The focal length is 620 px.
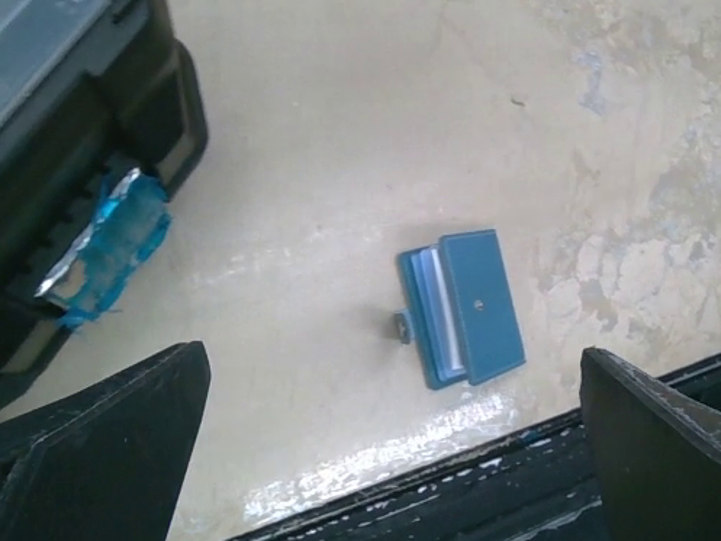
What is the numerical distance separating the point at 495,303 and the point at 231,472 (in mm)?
216

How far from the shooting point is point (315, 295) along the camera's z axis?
0.441 meters

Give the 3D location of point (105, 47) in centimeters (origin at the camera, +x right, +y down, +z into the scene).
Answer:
(-8.5, -7.5, 21.7)

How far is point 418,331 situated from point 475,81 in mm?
206

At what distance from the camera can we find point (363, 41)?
0.467m

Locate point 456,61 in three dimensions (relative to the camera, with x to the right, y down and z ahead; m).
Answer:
(0.077, -0.167, 0.488)

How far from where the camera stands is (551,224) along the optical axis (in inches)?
19.76

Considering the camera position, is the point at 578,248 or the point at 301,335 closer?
the point at 301,335

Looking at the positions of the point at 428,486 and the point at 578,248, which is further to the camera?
the point at 578,248

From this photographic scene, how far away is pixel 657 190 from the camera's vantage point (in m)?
0.537

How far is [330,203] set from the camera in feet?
1.476

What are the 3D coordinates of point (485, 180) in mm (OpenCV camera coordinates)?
(100, -71, 487)

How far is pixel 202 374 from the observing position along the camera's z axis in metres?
0.152

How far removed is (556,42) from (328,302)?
11.79 inches

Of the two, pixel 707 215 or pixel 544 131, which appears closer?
pixel 544 131

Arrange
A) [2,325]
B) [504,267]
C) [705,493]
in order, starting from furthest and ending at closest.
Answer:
[504,267] → [2,325] → [705,493]

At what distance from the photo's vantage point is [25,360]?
0.283 metres

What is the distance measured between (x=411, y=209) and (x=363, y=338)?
0.337 ft

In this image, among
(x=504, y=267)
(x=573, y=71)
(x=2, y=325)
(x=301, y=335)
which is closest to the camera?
(x=2, y=325)

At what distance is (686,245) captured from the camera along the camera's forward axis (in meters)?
0.542

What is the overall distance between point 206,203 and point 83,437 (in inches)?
13.38

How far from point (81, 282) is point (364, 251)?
216 mm

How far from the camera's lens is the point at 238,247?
1.409ft
